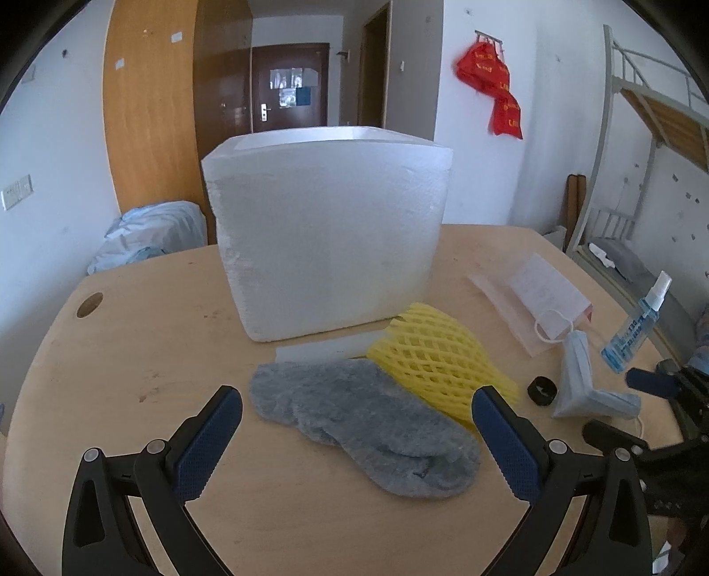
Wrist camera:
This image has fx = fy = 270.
### Work out how far pixel 510,200 is from the camera's viewpoint. (in centimeters) Number only.
157.1

### distance camera pixel 513,420
(in centimeters) Number only.
7.6

### how far apart pixel 513,420 and pixel 345,420
(in centimeters) Number only.
11.1

### How far away does pixel 473,441 sit from the point where this was shot (centimeters)? Number only.
15.4

### Work out how far pixel 510,200 is from pixel 298,189. (in centimeters) Number only.
192.2

